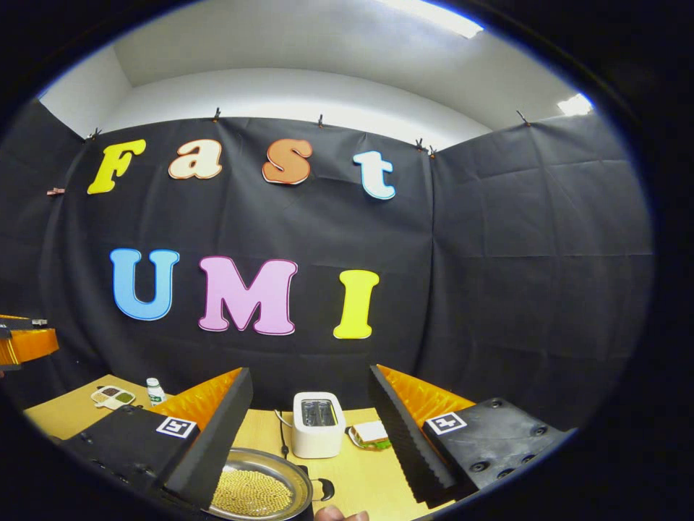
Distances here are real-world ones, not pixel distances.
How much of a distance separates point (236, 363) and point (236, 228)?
62.1 centimetres

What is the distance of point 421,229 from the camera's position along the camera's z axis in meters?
1.130

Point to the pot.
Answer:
[264,489]

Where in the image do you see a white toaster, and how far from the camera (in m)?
(319, 423), 0.428 m

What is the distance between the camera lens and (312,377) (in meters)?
0.847

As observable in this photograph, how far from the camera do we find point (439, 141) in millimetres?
1460

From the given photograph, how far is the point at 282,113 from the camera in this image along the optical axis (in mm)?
1081

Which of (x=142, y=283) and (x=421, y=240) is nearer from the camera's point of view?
(x=142, y=283)

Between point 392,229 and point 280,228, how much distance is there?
509 mm

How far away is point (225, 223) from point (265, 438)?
90.6 cm

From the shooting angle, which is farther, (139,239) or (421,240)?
(421,240)

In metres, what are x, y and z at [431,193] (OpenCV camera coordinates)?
(0.495, -0.426, 1.216)

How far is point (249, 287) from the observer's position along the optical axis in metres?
0.825

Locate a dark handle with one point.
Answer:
(322, 490)

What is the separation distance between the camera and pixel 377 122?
1.296 metres

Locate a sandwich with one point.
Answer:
(370, 435)

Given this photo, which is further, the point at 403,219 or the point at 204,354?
the point at 403,219

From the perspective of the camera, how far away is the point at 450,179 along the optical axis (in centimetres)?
111.8

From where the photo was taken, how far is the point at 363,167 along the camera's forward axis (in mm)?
1074

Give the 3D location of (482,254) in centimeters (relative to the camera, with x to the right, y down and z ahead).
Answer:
(60.6, -3.4, 90.7)

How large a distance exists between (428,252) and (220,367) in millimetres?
1114
